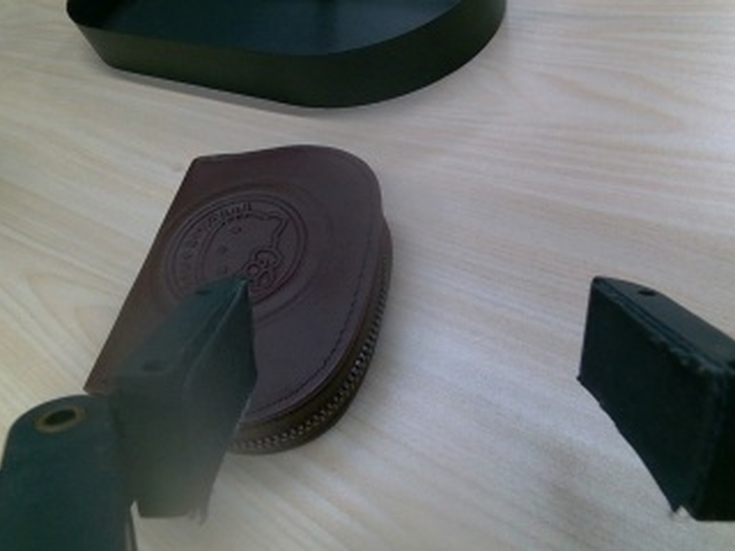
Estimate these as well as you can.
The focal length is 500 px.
How far into the scene is the tray @ (x=290, y=74), counting from the camera? [centimeters] A rough figure will do.
Answer:
24
Distance of the pouch @ (x=267, y=288) from camera < 30 cm? Reply YES or NO.
Answer:
YES.
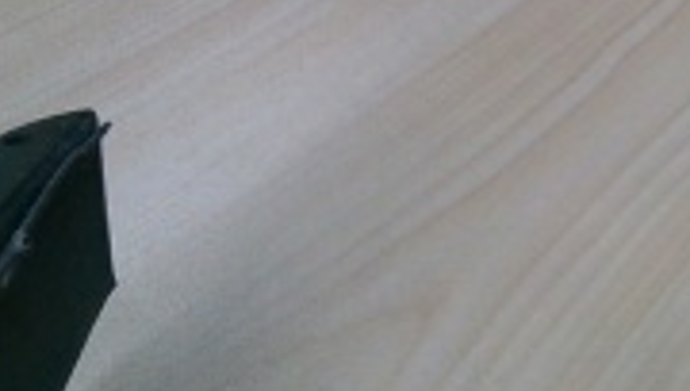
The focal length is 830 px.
How far into the scene is the spot at pixel (x=239, y=339), counting from the camera? [centimeters] A rough figure will do.
Answer:
15
Distance of the spot at pixel (x=645, y=258) from camera < 40 cm? Reply YES or NO.
Answer:
YES.
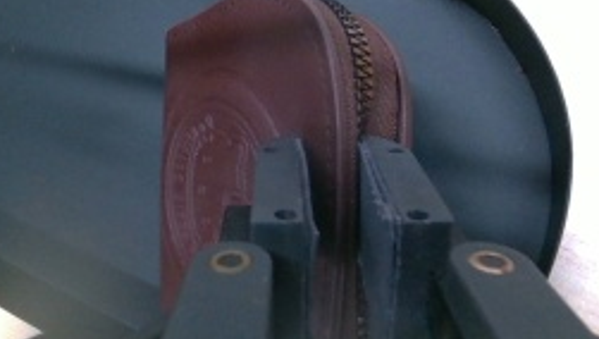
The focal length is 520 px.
How far into the scene is the spot at pixel (x=359, y=37), counting from the camera? [centimeters] A rough figure will do.
Answer:
12
Distance of the spot at pixel (x=526, y=56) from camera < 8 cm? Reply YES or NO.
Answer:
NO.
